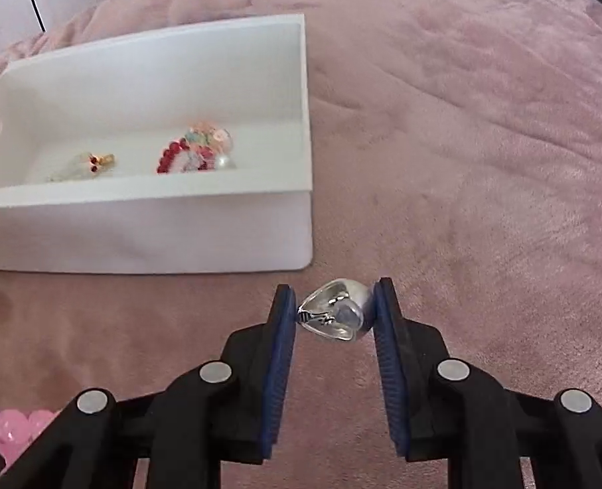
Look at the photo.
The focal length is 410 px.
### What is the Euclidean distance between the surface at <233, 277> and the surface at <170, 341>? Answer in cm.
5.9 cm

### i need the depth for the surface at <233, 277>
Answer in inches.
10.3 in

